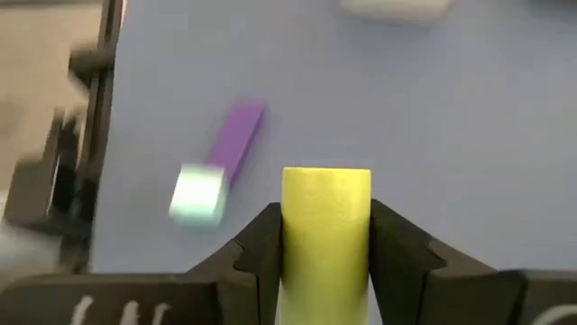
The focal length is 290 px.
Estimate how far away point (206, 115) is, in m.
0.261
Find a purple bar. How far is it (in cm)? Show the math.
Position in the image: (231, 147)
Opposite edges: (220, 132), (250, 146)
Span in pixels = √((250 - 220)² + (146 - 132)²) = 33 px
Physical span ≈ 2.7 cm
Distance from the camera = focal length · physical span / span in pixels = 290 · 2.7 / 33 = 23.7 cm
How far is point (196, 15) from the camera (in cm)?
31.5
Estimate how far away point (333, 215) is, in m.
0.088
